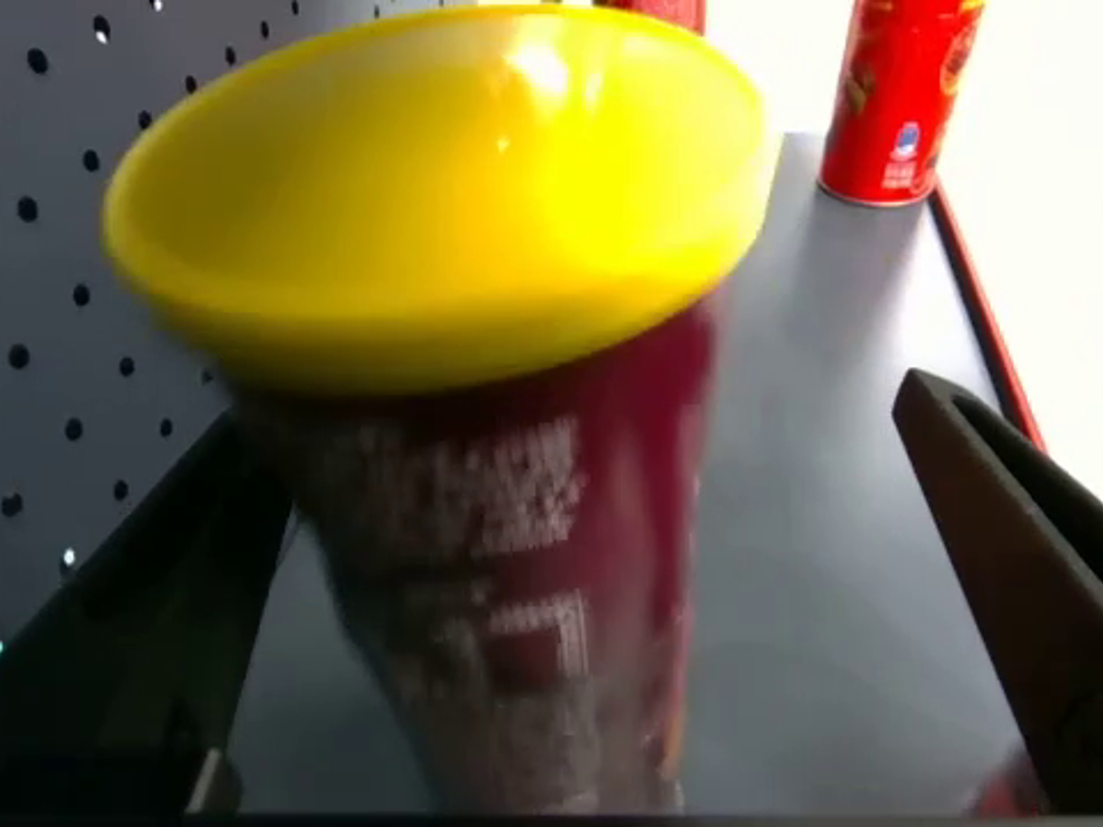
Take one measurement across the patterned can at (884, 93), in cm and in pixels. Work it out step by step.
Physical size ≈ 6.1 cm
Endpoints: (840, 85), (950, 107)
Apparent size = sqrt((950 - 840)^2 + (107 - 85)^2) = 112 px
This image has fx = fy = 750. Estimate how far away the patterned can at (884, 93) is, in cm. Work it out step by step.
Distance from the camera = focal length * physical size / apparent size = 750 * 6.1 / 112 = 40.8 cm
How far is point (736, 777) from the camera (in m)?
0.226
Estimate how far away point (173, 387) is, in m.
0.255
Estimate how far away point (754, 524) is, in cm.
29.4
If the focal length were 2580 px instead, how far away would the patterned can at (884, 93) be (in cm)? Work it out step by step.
Distance from the camera = focal length * physical size / apparent size = 2580 * 6.1 / 112 = 140.5 cm
